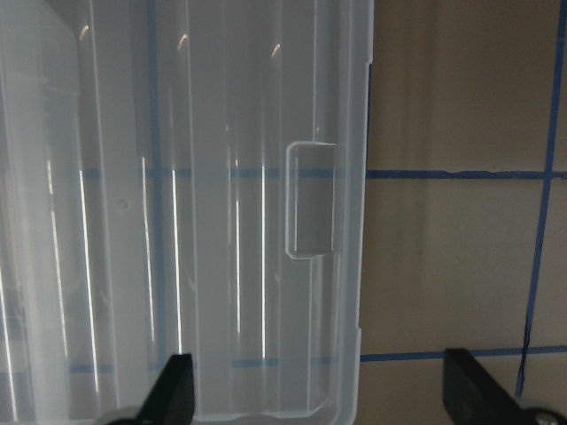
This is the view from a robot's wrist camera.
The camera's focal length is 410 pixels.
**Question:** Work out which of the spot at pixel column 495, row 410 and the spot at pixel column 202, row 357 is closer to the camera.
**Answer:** spot at pixel column 495, row 410

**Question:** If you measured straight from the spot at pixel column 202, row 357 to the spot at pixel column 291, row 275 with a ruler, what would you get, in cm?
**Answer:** 15

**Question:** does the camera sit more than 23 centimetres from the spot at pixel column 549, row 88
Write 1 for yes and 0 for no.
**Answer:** 1

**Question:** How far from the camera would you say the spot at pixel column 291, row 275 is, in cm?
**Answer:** 50

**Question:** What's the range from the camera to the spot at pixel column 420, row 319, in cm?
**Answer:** 53

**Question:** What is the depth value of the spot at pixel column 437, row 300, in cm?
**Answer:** 53

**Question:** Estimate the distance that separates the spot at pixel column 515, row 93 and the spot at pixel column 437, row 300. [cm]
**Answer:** 27

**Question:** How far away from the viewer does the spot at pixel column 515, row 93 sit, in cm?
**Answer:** 48

